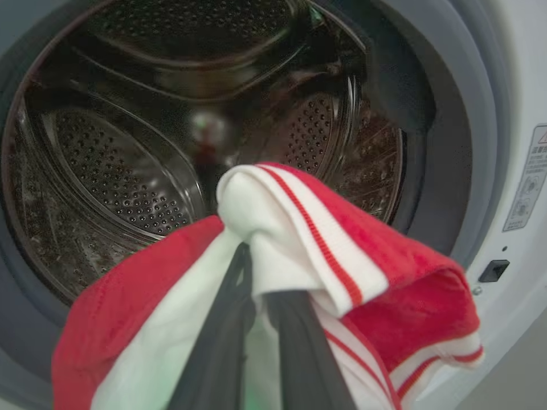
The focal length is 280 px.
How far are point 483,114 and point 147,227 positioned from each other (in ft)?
1.578

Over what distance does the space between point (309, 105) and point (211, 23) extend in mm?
181

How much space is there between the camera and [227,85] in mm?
376

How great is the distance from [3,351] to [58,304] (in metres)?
0.078

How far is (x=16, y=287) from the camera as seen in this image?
0.557ft

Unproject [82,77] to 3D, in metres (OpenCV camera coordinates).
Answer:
(-0.241, -0.161, 0.335)

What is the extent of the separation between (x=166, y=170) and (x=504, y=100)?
0.418 meters

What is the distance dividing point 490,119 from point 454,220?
7.8cm

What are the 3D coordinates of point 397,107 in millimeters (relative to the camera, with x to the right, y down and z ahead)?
(78, -62, 176)

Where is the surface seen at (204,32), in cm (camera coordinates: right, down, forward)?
(-8.4, -20.9, 32.7)

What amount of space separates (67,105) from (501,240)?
48.0 centimetres

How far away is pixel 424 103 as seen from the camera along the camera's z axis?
16.6 centimetres

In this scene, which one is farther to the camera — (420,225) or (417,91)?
(420,225)

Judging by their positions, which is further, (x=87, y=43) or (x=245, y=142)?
(x=245, y=142)

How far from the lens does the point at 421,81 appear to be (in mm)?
159

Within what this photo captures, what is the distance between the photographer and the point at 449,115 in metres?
0.154

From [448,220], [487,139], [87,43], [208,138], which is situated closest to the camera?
[487,139]

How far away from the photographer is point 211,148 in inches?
17.03

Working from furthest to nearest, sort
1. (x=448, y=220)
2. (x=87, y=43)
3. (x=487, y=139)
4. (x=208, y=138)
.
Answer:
(x=208, y=138), (x=87, y=43), (x=448, y=220), (x=487, y=139)

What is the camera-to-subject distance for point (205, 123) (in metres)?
0.407

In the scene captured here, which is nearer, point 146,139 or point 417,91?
point 417,91

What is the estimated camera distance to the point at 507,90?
126 millimetres

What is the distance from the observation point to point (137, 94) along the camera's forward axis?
362 millimetres
